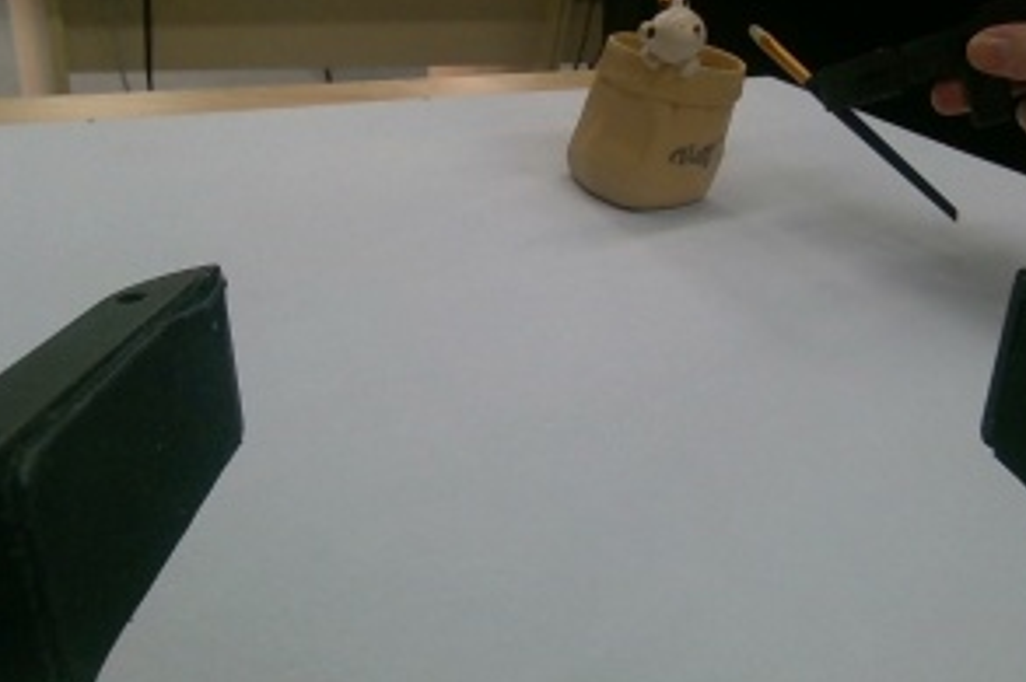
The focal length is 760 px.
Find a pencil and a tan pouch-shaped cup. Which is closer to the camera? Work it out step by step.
Pencil: at (859, 127), depth: about 42.1 cm
Tan pouch-shaped cup: at (660, 113), depth: about 37.7 cm
Comparison: 37.7 < 42.1
Closer: tan pouch-shaped cup
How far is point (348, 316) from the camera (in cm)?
27.6
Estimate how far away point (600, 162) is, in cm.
39.7
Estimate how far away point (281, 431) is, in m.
0.222
